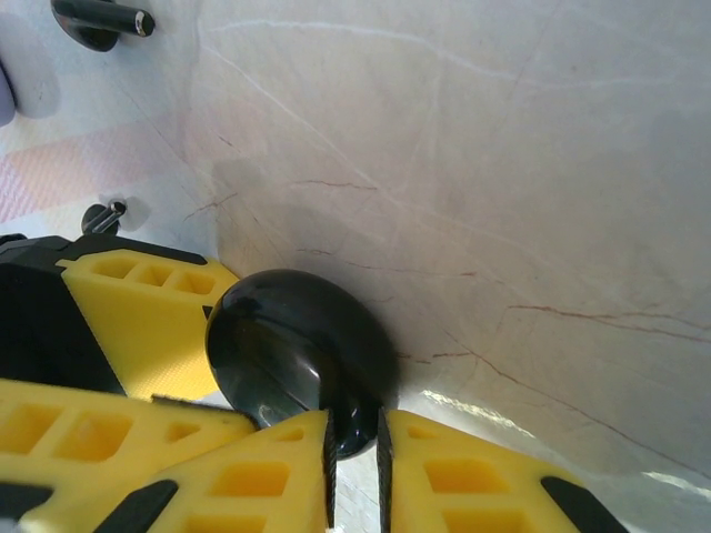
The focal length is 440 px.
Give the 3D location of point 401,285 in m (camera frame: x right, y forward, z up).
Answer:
(0.010, 0.088, -0.004)

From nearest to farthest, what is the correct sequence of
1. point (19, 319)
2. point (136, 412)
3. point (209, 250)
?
point (136, 412), point (19, 319), point (209, 250)

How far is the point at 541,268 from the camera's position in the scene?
0.217 feet

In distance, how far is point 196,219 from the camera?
5.42 inches

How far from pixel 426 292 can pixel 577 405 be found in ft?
0.105

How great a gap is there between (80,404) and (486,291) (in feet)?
0.257

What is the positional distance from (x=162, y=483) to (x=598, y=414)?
0.223ft

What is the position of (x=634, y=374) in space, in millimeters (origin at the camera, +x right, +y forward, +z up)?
(42, 63, -16)

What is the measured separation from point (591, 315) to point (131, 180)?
0.156 meters

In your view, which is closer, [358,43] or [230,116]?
[358,43]

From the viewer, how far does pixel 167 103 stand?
0.119 meters

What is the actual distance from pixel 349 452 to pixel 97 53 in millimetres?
138

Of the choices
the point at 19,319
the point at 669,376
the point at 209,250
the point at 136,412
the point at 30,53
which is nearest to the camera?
the point at 669,376

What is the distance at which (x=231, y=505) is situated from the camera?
0.057 metres

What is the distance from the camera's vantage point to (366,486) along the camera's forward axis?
0.462 feet

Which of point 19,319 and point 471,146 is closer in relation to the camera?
point 471,146

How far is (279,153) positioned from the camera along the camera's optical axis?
9.6 centimetres

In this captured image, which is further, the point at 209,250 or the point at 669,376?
the point at 209,250

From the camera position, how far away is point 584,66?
51 mm

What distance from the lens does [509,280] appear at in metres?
0.071

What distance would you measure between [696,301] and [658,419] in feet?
0.069

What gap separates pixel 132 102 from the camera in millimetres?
132

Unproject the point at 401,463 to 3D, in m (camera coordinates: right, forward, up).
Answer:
(0.008, 0.067, -0.030)
